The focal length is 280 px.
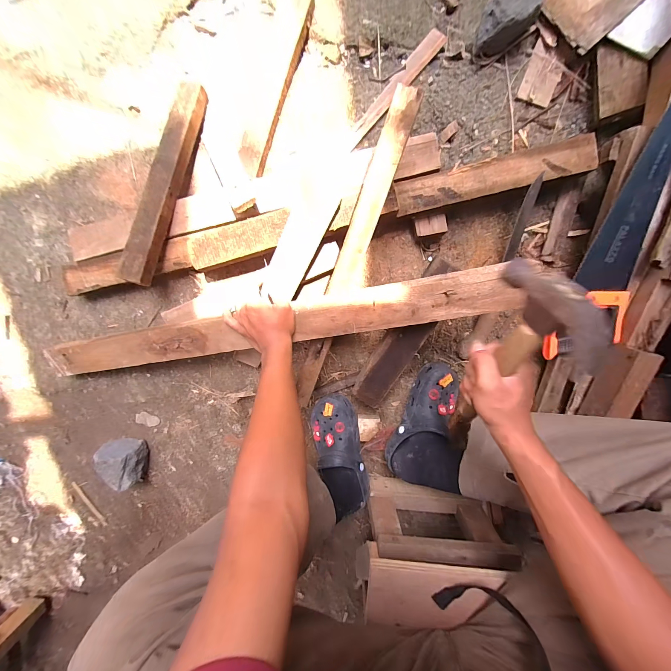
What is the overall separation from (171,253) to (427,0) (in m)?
0.69

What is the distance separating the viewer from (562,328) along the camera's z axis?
254 mm

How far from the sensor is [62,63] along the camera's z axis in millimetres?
564

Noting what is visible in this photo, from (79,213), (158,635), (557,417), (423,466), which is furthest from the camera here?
(79,213)

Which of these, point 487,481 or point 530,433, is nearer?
point 530,433

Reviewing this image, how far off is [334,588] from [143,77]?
1.24m

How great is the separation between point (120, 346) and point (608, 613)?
2.521 ft

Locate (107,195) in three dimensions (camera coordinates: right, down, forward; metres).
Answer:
(-0.479, -0.294, 0.594)

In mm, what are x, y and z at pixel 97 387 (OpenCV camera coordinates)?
(-553, 121, 659)

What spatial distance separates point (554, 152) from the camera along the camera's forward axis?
0.49m

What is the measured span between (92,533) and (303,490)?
79.9 centimetres

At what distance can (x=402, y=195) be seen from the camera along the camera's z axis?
0.52 meters

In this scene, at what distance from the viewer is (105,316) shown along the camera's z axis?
0.62 meters

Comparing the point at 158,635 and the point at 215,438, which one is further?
the point at 215,438

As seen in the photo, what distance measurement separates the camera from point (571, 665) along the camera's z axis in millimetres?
324

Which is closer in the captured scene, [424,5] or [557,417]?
[557,417]

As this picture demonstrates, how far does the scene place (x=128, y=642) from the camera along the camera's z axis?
22.6 cm

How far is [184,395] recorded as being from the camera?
2.158 feet

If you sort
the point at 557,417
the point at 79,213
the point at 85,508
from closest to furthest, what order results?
the point at 557,417, the point at 79,213, the point at 85,508

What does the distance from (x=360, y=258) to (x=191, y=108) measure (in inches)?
17.21

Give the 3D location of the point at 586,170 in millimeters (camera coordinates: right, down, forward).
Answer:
(439, -289, 494)

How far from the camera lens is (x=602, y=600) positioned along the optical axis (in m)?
0.26

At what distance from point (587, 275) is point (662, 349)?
0.19 meters
